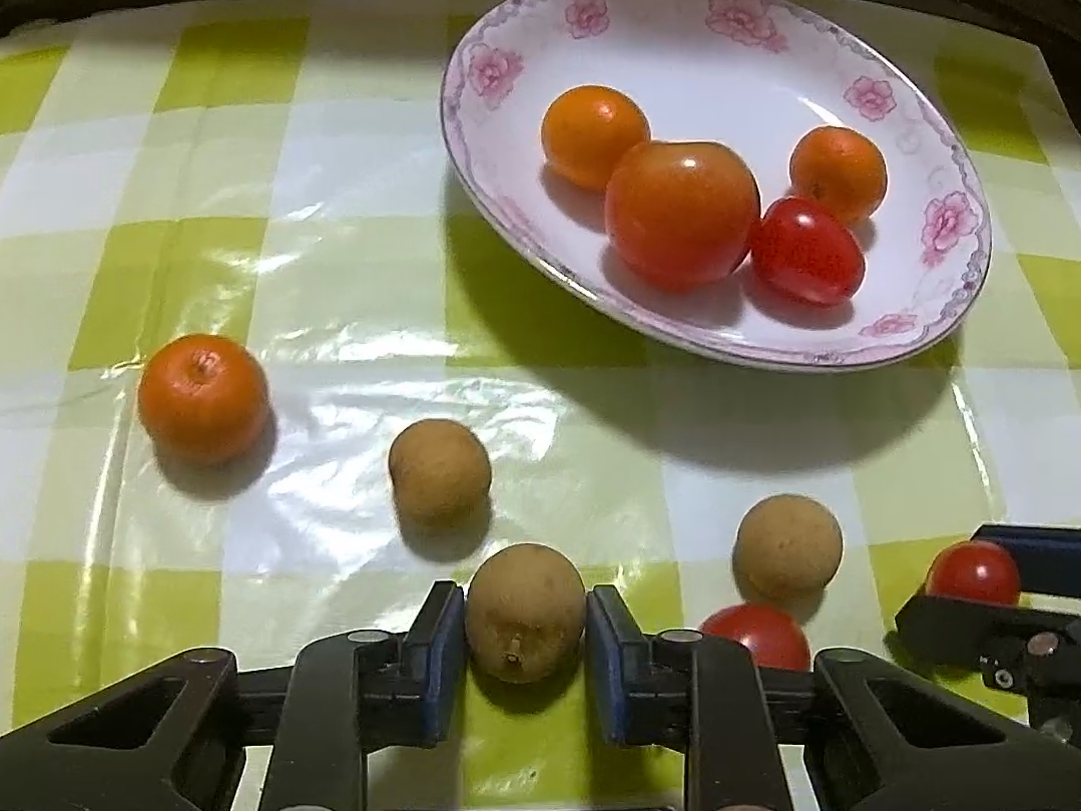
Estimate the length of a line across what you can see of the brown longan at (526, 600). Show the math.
True span ≈ 2.9 cm
Endpoints: (520, 685), (530, 544)
Span in pixels = sqrt((530 - 520)^2 + (685 - 544)^2) = 141 px
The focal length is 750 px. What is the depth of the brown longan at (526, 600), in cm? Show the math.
Distance from the camera = focal length * true span / span in pixels = 750 * 2.9 / 141 = 15.4 cm
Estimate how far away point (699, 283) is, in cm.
19.7
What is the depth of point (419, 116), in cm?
24.2
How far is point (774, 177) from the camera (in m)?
0.239
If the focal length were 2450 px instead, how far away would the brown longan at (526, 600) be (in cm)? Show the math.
Distance from the camera = focal length * true span / span in pixels = 2450 * 2.9 / 141 = 50.4 cm
